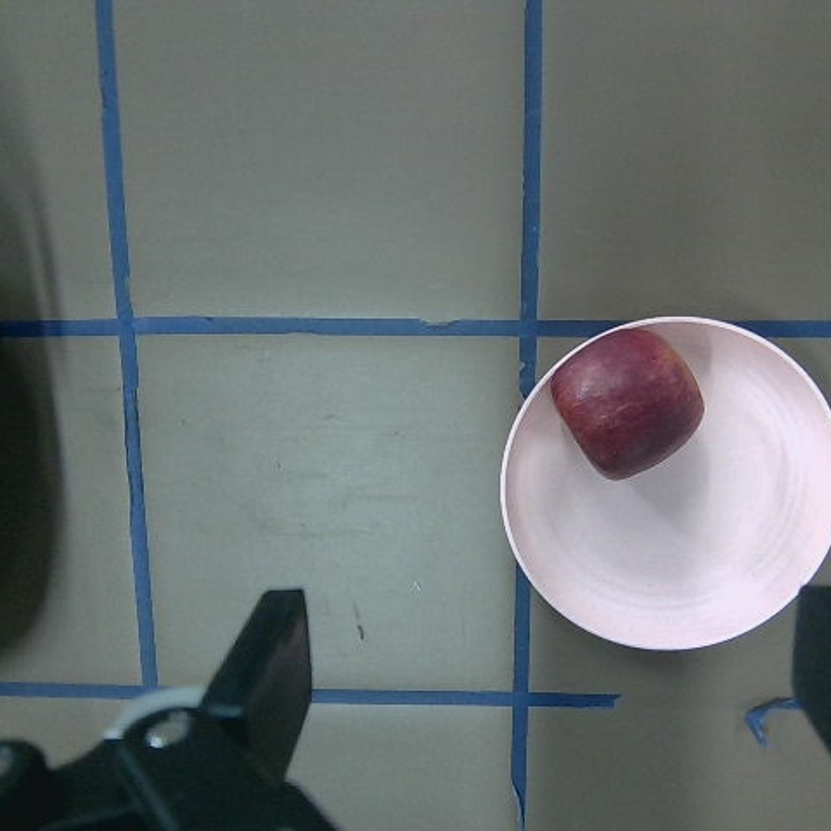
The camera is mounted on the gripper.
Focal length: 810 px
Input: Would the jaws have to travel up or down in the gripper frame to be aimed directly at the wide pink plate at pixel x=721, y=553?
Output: Down.
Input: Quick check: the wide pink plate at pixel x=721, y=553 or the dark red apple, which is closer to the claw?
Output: The dark red apple.
